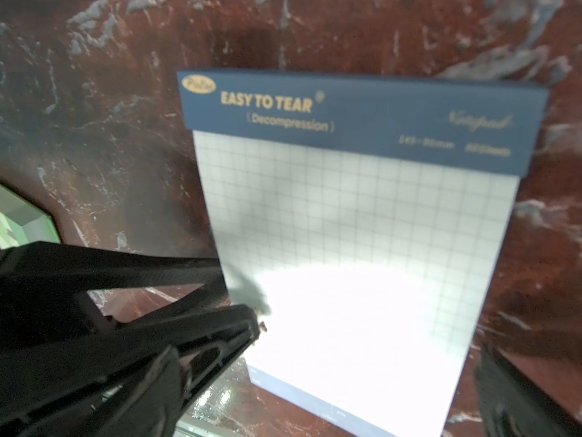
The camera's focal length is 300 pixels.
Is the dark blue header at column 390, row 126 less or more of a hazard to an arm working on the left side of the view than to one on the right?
less
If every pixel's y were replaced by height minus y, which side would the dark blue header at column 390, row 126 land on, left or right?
right
